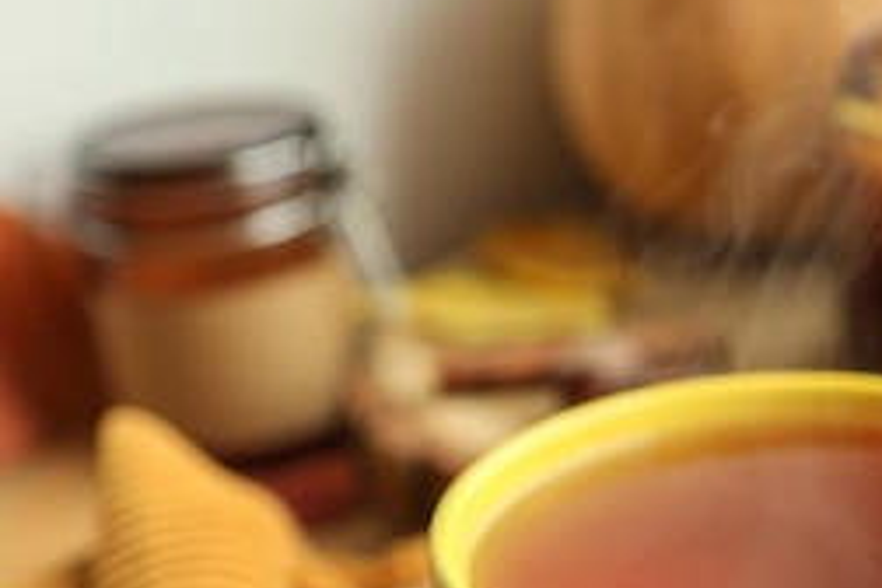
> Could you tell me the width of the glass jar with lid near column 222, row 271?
roughly 59mm
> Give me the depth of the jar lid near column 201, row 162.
Depth: 789mm.
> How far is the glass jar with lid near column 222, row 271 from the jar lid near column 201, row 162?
It comes to 29mm.
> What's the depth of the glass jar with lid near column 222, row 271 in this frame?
The glass jar with lid near column 222, row 271 sits about 807mm away.
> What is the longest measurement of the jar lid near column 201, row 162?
That's around 58mm.
